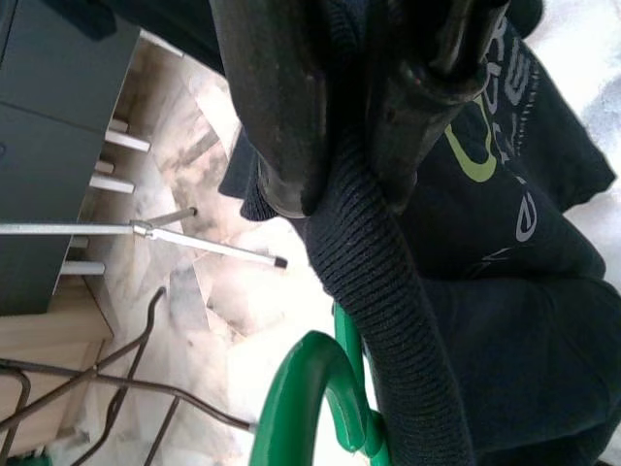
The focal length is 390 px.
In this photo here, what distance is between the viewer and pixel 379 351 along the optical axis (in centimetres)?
8.1

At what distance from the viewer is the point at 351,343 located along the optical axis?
0.333ft

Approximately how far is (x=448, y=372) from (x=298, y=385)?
34 millimetres

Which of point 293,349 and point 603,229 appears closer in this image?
point 293,349

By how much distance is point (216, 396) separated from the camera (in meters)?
1.11

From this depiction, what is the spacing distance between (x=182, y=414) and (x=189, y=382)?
0.11m

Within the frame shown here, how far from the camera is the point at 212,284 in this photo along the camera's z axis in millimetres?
1169

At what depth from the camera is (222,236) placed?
3.835 feet

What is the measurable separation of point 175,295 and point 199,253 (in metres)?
0.18

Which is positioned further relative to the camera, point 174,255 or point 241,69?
point 174,255

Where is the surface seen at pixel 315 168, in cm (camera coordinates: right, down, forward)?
(0.1, -1.3, 6.9)

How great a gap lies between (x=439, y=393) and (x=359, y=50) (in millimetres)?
69

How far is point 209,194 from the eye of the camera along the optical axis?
1236 mm

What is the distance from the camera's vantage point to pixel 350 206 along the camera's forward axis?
70 millimetres

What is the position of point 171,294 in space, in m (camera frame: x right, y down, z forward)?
(-0.477, 0.188, 1.305)

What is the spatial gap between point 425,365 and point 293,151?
5.1 cm

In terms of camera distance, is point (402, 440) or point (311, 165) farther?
point (402, 440)

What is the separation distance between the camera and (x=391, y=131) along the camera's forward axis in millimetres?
62

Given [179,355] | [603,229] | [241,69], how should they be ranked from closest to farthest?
[241,69], [603,229], [179,355]

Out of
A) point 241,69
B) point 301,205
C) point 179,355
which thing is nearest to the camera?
point 241,69

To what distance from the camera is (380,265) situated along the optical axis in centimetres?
7.2

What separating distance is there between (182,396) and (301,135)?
3.552ft

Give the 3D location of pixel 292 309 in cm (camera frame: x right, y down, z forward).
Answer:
(-4.8, 17.6, 97.0)
